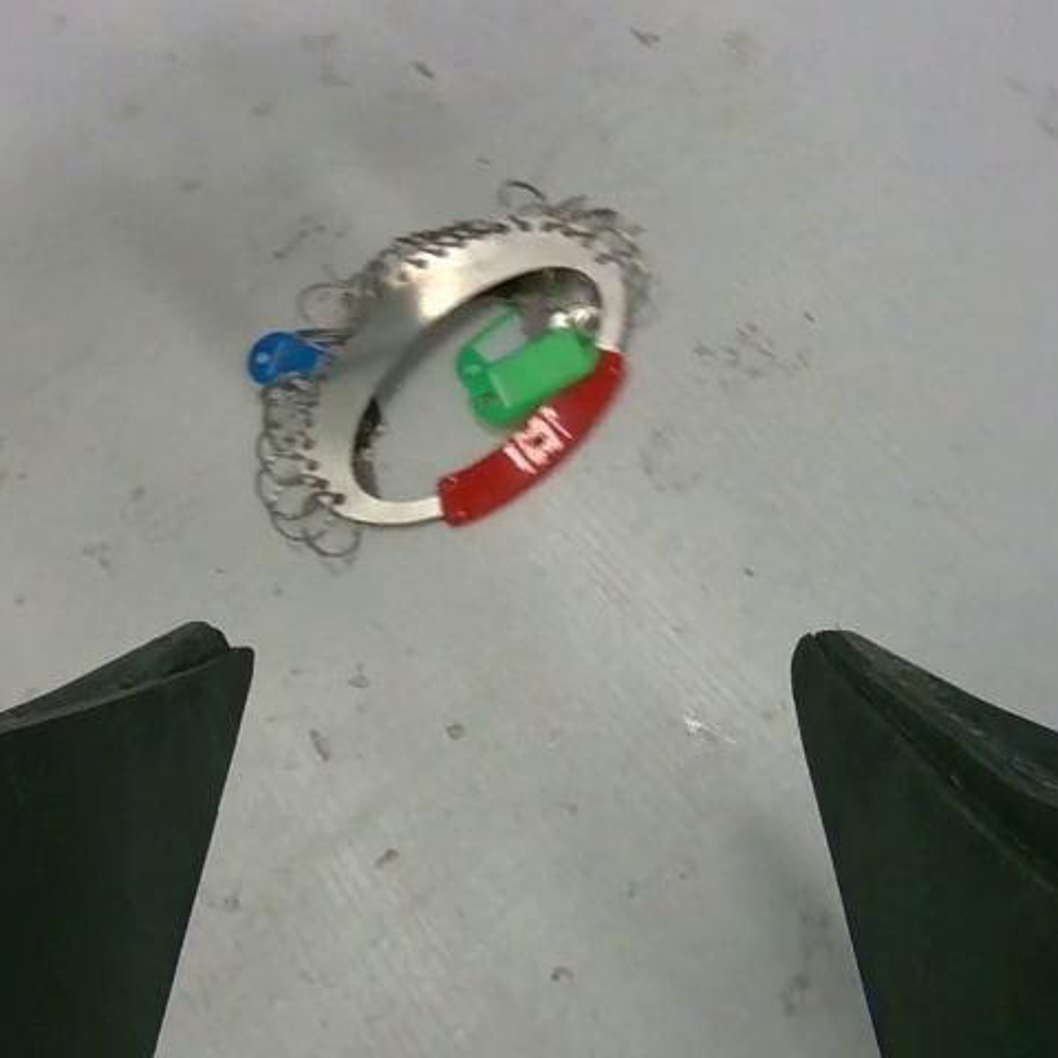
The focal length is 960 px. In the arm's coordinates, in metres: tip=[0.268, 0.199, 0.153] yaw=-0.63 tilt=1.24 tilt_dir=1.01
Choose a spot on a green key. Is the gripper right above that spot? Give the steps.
Green key: pixel (519, 369)
Where the gripper would land: (620, 765)
Gap right in the picture ~ -0.029 m
Gap up in the picture ~ 0.132 m
Picture right, in the arm's axes = (cos(yaw), sin(yaw)) = (cos(-0.63), sin(-0.63)) = (0.808, -0.589)
Picture up, in the arm's axes = (-sin(yaw), cos(yaw)) = (0.589, 0.808)
Move = gap right * picture right + gap up * picture up = -0.029 * (0.808, -0.589) + 0.132 * (0.589, 0.808) = (0.054, 0.124) m
Target = tip + move = (0.268, 0.199) + (0.054, 0.124) = (0.322, 0.323) m
Distance to move = sqrt(0.054**2 + 0.124**2) = 0.135 m
Lined up (within 0.02 m)? 0.135 >= 0.02, so no
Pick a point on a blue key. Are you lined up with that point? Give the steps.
Blue key: pixel (285, 353)
Where the gripper would land: (620, 765)
Gap right in the picture ~ -0.120 m
Gap up in the picture ~ 0.153 m
Picture right, in the arm's axes = (cos(yaw), sin(yaw)) = (cos(-0.63), sin(-0.63)) = (0.808, -0.589)
Picture up, in the arm's axes = (-sin(yaw), cos(yaw)) = (0.589, 0.808)
Move = gap right * picture right + gap up * picture up = -0.120 * (0.808, -0.589) + 0.153 * (0.589, 0.808) = (-0.007, 0.194) m
Target = tip + move = (0.268, 0.199) + (-0.007, 0.194) = (0.261, 0.393) m
Distance to move = sqrt((-0.007)**2 + 0.194**2) = 0.194 m
Lined up (within 0.02 m)? 0.194 >= 0.02, so no
